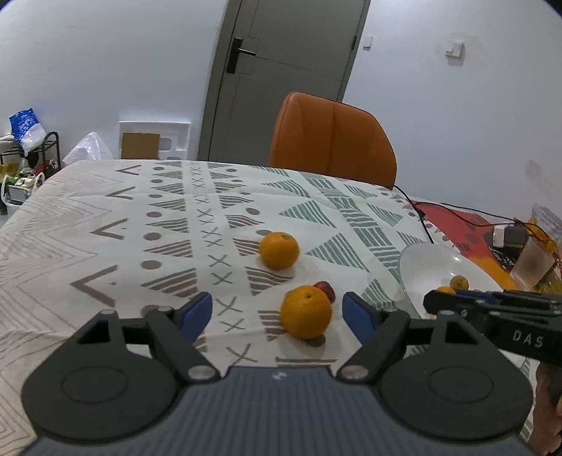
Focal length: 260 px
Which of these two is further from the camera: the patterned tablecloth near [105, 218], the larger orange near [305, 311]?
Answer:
The patterned tablecloth
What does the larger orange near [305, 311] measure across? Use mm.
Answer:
About 38 mm
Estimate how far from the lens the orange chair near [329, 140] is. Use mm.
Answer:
About 774 mm
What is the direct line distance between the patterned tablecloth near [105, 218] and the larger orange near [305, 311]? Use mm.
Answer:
About 241 mm
